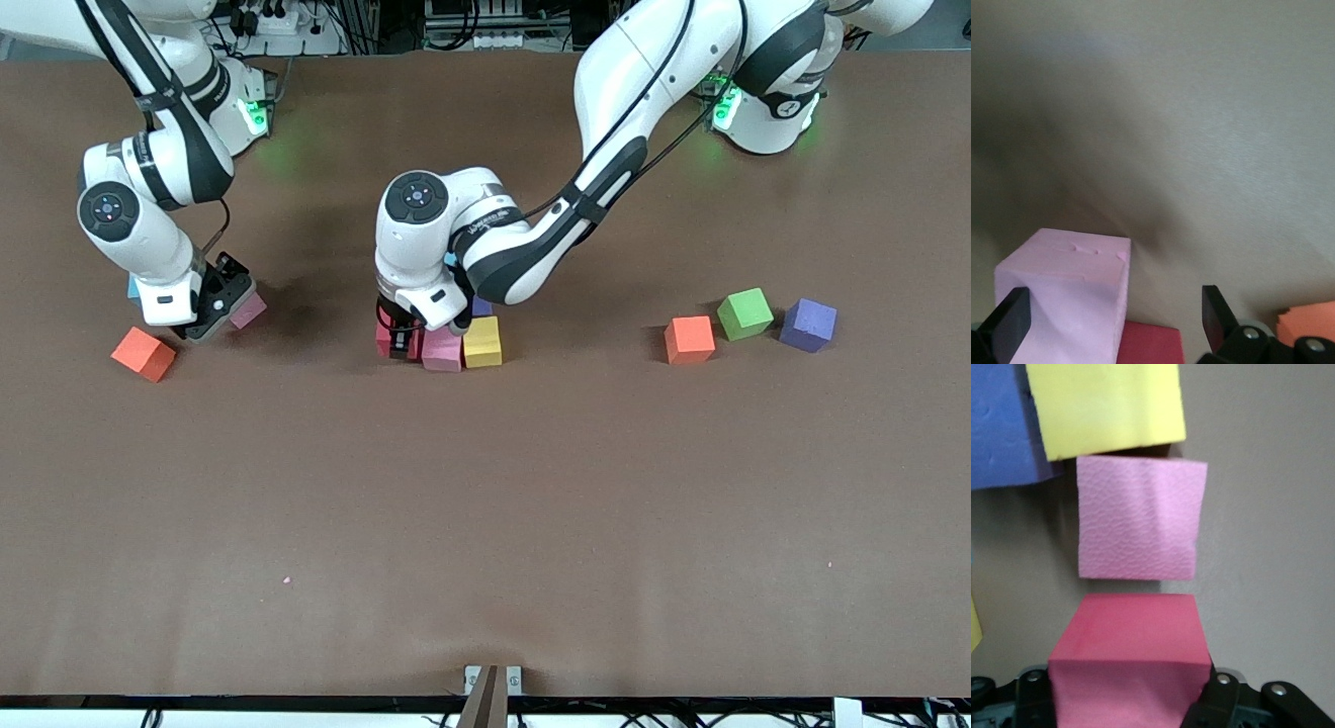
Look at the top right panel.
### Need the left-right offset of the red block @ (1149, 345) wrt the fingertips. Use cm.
Close to 2.0 cm right.

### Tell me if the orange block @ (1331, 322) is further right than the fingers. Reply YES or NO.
YES.

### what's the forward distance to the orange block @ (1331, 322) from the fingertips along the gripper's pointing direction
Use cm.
It's 1.1 cm.

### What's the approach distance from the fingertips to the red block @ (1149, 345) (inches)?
That'd be 0.7 in.

